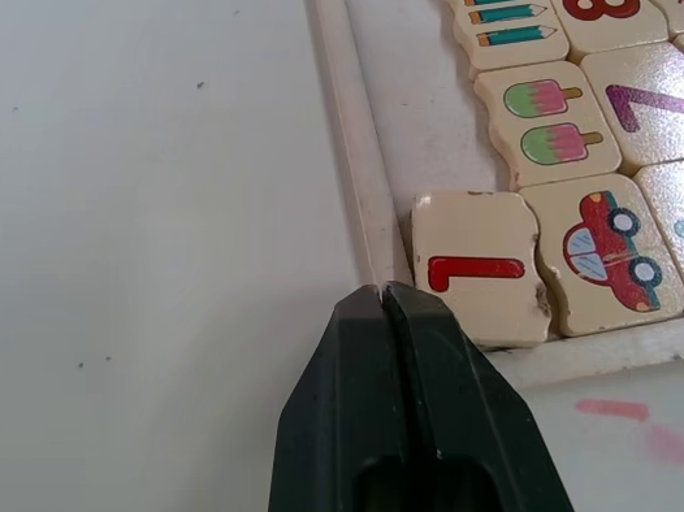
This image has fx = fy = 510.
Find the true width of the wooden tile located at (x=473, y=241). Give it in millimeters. 25
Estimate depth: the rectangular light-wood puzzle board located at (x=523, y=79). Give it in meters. 0.131
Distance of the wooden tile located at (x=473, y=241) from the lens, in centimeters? 11.2
